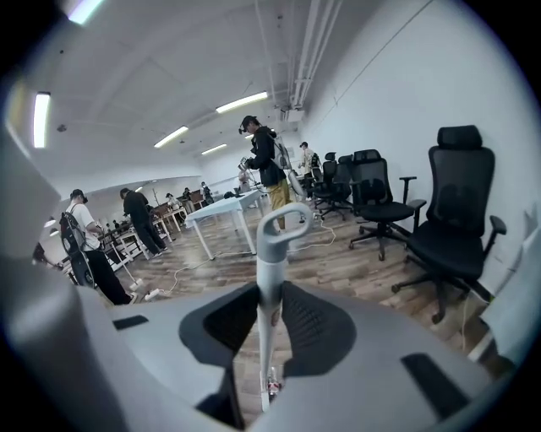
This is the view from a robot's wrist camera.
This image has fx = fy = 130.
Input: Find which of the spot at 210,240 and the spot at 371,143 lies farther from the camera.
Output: I'd go with the spot at 210,240.
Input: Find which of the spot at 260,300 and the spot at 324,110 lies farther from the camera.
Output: I'd go with the spot at 324,110.
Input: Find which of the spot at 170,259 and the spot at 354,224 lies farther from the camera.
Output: I'd go with the spot at 170,259.
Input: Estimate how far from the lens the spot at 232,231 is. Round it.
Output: Somewhere near 2.8 m.
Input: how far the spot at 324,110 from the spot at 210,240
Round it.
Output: I'd say 4.1 m.
